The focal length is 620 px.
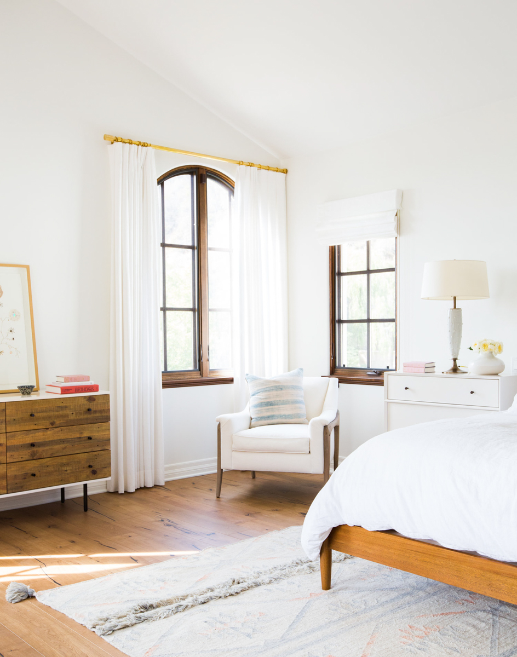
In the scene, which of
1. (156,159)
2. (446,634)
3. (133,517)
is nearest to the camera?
(446,634)

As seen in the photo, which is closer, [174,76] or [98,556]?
[98,556]

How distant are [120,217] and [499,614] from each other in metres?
3.29

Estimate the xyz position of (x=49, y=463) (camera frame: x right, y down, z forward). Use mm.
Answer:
(-1228, 791, 3625)

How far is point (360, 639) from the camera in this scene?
2125 mm

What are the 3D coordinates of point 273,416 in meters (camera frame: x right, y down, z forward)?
(0.10, 0.61, 4.25)

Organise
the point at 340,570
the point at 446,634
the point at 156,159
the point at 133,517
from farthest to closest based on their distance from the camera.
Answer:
the point at 156,159
the point at 133,517
the point at 340,570
the point at 446,634

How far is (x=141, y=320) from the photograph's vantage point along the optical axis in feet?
14.4

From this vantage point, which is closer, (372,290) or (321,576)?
(321,576)

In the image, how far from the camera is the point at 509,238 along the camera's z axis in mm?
3920

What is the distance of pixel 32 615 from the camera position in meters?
2.37

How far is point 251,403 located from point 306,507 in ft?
2.74

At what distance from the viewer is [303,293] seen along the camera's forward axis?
523cm

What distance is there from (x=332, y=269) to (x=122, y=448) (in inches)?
85.5

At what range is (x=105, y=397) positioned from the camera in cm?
390

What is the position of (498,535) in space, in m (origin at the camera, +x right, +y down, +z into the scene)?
(0.74, 0.63, 1.89)

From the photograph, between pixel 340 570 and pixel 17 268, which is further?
pixel 17 268

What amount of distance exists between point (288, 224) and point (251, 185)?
0.49 meters

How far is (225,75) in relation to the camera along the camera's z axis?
443cm

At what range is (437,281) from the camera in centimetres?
384

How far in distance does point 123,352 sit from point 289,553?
1.94 meters

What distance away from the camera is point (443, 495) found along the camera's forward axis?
6.66 ft

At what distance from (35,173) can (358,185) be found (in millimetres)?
2368
